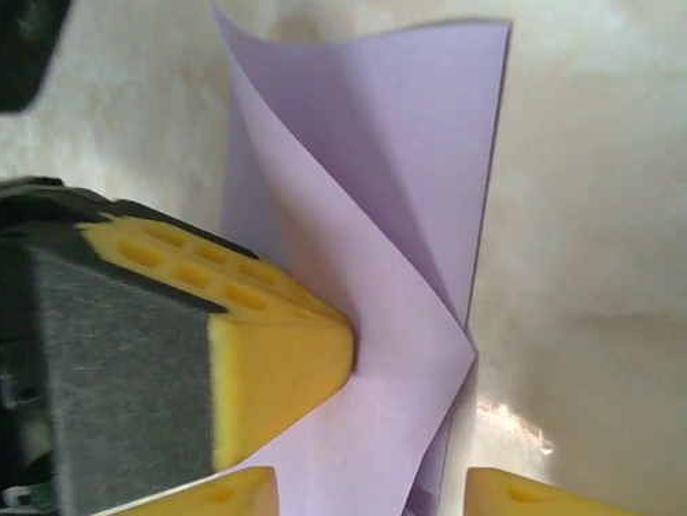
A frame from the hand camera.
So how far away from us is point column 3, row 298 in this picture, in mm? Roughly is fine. 104 millimeters
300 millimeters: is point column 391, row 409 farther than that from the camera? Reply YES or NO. NO
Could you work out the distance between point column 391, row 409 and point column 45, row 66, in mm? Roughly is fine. 112 millimeters
